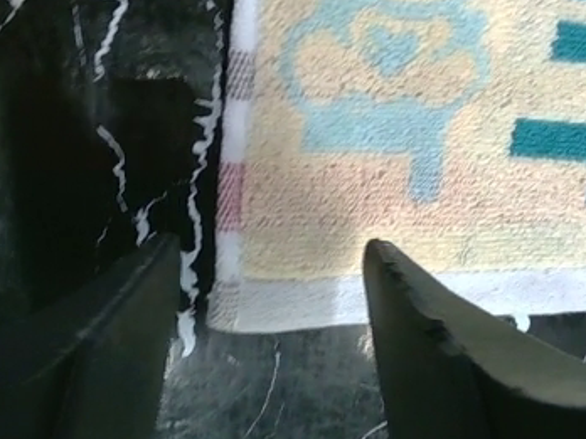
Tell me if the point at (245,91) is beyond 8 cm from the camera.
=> Yes
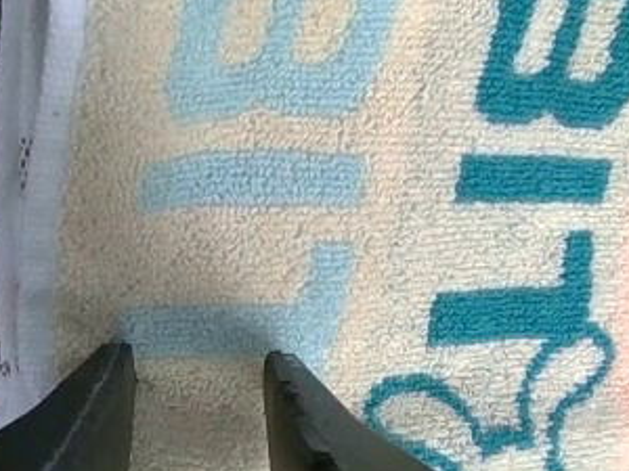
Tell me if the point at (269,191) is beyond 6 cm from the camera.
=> Yes
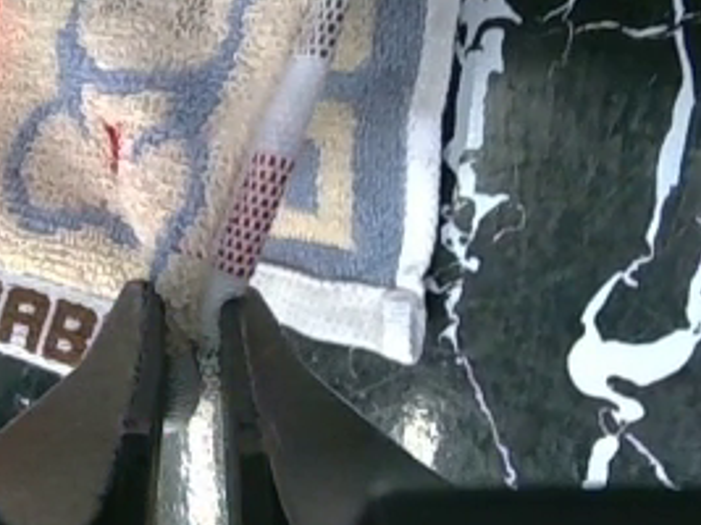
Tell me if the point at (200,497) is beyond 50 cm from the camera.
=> No
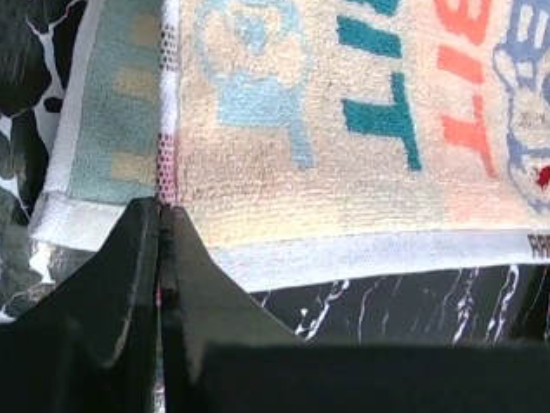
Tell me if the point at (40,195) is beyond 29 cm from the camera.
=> No
